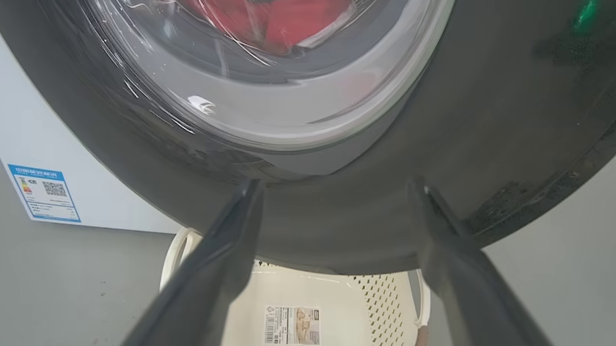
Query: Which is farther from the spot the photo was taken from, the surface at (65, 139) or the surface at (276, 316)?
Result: the surface at (276, 316)
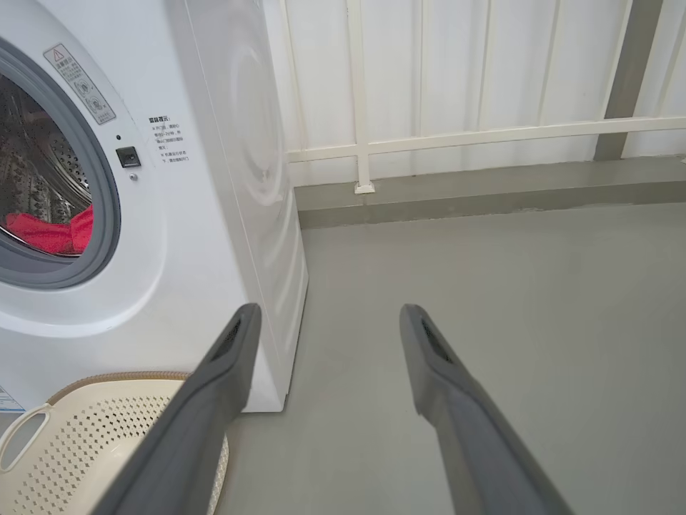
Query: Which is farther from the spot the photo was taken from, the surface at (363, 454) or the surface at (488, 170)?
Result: the surface at (488, 170)
